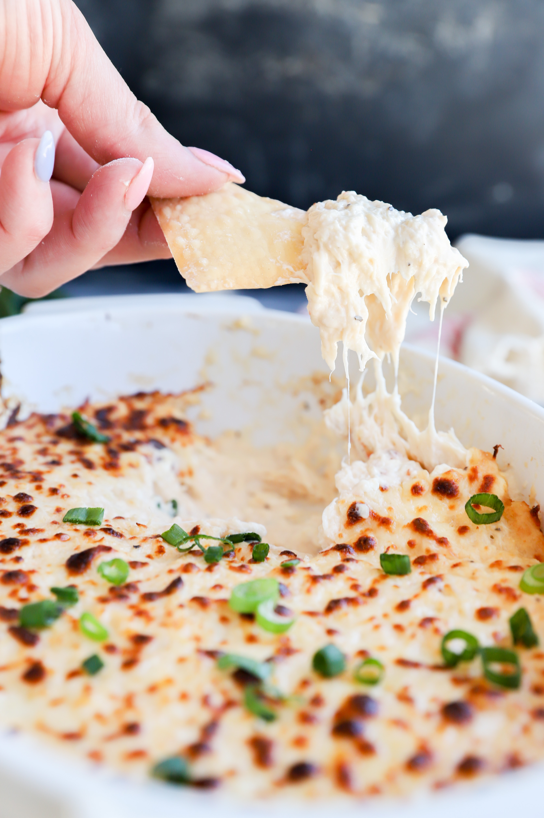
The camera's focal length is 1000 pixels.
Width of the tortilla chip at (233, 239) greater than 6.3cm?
Nope.
